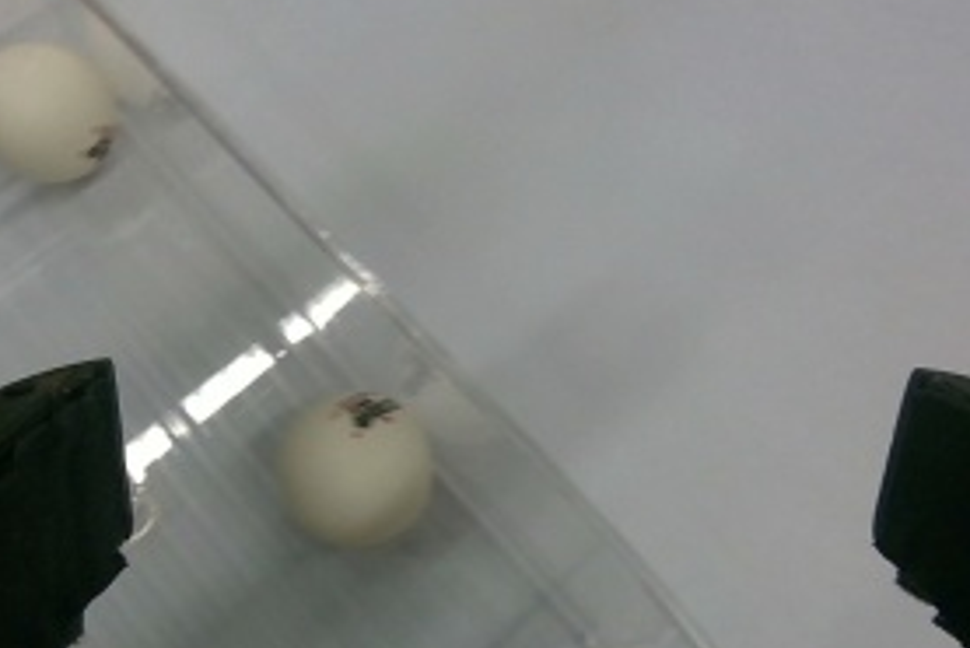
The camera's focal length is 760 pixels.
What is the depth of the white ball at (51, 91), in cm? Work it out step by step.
Physical span ≈ 3.6 cm
Edge pixels: (15, 165), (71, 52)
Span in the image = √((71 − 15)² + (165 − 52)²) = 126 px
Distance from the camera = focal length × physical span ÷ span in the image = 760 × 3.6 ÷ 126 = 21.7 cm
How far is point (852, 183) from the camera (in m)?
0.255
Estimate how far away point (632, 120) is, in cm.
26.0
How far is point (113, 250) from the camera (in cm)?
24.1
